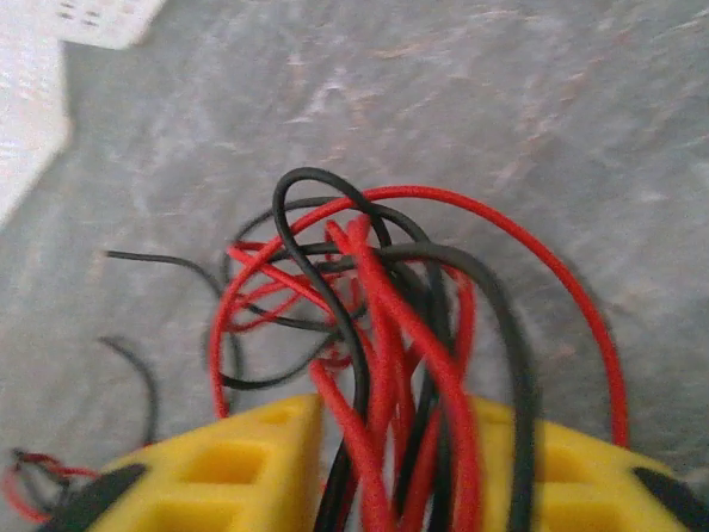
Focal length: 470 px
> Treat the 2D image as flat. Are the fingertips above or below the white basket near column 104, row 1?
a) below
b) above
a
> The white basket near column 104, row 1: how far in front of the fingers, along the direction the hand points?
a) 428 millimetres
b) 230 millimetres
b
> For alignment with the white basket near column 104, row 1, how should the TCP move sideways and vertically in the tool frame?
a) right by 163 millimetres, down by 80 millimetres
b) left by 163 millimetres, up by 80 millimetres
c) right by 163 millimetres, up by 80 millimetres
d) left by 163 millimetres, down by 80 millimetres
b
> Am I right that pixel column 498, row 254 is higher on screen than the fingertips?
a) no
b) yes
b
